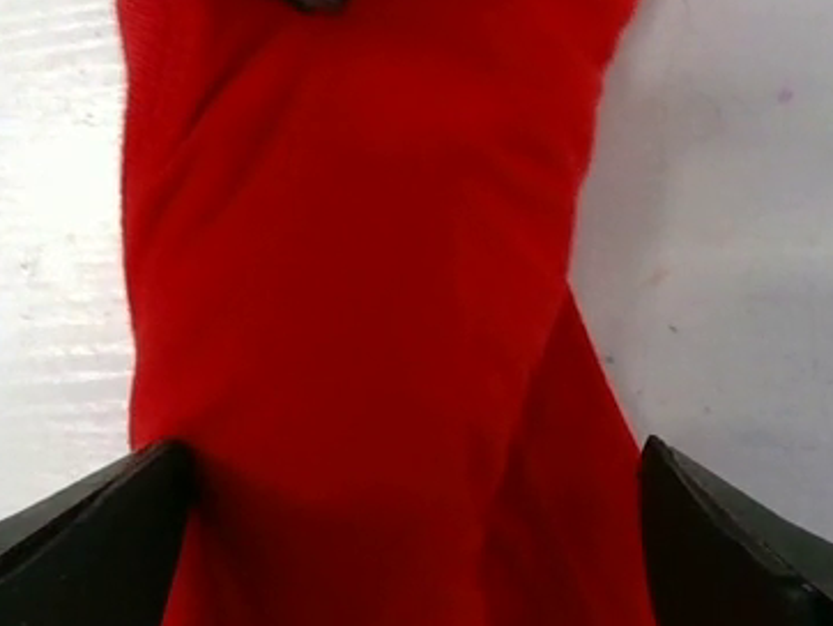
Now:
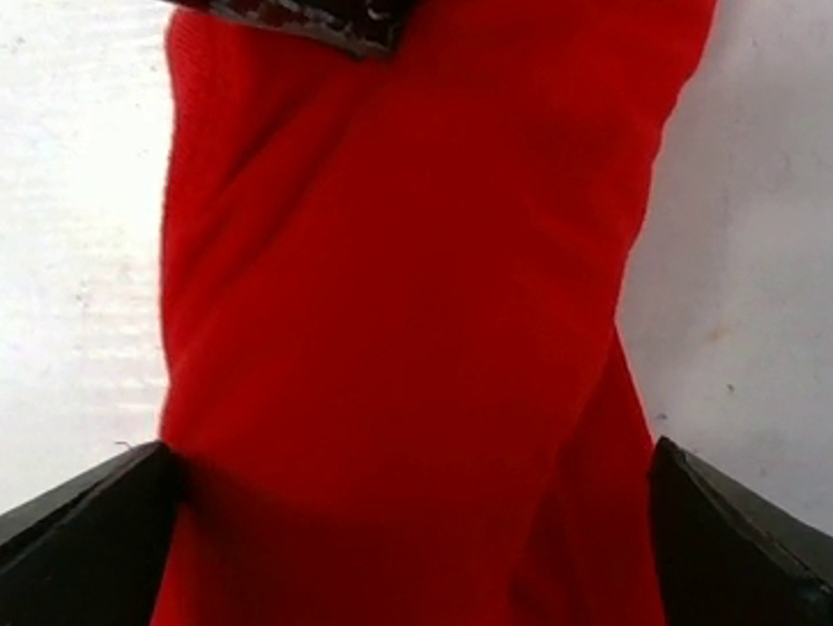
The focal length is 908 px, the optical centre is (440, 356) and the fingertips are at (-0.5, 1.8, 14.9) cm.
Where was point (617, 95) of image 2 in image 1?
[560, 42]
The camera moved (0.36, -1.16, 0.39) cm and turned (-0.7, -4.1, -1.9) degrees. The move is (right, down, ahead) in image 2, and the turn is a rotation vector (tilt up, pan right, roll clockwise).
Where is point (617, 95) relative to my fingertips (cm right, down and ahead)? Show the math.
Same point in image 1: (560, 42)
Lens distortion: small
Without the rotation = (560, 42) rotated by (0.7, 4.1, 1.9) degrees = (638, 31)
Parallax in y = 31 - 95 = -64 px
Pixels from centre = 31 - 356 = -325 px
Depth = (focal length · move down - pixels from centre · move ahead) / parallax = (908 · (-1.16) - (-325) · 0.39) / (-64) = (-1053.28 - (-126.75)) / (-64) = -926.53 / (-64) = 14.5 cm
Right of the camera = (x - centre x) · depth / focal length = (617 - 440) · 14.5 / 908 = 2.8 cm
Down from the camera = (y - centre y) · depth / focal length = (95 - 356) · 14.5 / 908 = -4.2 cm
Offset = (right, down, depth) - fingertips = (2.8, -4.2, 14.5) - (-0.5, 1.8, 14.9) = (3.3, -6.0, -0.4) cm
If I closed now, would that point be between the fingertips? no
